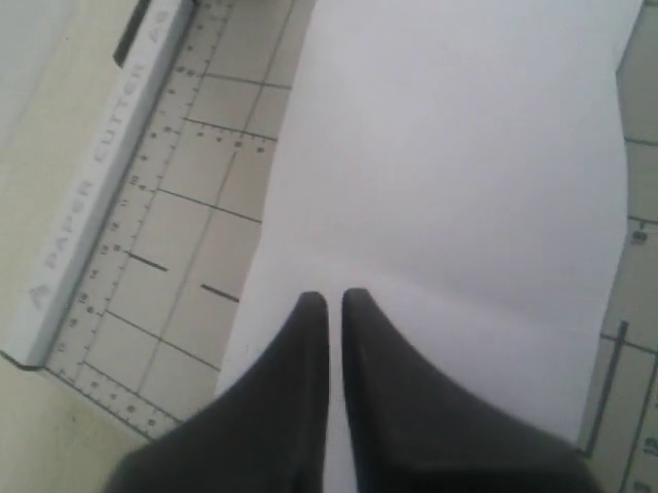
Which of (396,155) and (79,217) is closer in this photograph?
(396,155)

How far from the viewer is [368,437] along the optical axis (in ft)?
0.202

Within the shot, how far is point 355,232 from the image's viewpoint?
6.29 inches

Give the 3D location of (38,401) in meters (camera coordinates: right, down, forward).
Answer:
(-0.136, 0.085, 0.240)

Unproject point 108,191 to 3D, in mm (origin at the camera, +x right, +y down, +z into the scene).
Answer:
(-88, -13, 205)

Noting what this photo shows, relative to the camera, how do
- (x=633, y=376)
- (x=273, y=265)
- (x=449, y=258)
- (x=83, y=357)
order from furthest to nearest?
1. (x=83, y=357)
2. (x=273, y=265)
3. (x=449, y=258)
4. (x=633, y=376)

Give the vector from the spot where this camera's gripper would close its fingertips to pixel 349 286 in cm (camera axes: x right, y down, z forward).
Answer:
(0.9, -0.9, 3.4)

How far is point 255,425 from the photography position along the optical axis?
65 mm

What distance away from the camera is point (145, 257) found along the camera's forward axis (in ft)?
0.629

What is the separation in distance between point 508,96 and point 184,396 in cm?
14.3

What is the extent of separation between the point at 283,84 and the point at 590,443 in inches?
5.90

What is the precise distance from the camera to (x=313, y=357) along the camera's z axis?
8.9cm

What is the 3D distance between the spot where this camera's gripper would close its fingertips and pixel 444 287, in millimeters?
43

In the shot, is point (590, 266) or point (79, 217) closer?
point (590, 266)

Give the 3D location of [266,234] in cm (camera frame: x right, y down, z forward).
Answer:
(-1.9, 0.4, 17.3)

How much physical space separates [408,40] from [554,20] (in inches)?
1.80

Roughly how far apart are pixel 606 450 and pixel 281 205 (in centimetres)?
11.6

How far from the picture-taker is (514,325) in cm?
13.4

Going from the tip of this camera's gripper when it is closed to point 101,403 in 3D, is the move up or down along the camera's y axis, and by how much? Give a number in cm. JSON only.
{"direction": "down", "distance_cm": 3.6}

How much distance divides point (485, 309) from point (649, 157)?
59mm

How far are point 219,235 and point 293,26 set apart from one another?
0.088m

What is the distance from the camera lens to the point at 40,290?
19.8 cm

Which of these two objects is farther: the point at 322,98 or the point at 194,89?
the point at 194,89

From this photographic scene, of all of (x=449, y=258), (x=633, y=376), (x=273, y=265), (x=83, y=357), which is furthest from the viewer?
(x=83, y=357)

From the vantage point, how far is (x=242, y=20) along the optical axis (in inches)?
8.15

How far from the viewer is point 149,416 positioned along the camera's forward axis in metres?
0.171

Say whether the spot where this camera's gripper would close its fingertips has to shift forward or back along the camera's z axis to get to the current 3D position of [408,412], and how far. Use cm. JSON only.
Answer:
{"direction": "back", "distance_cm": 5.2}
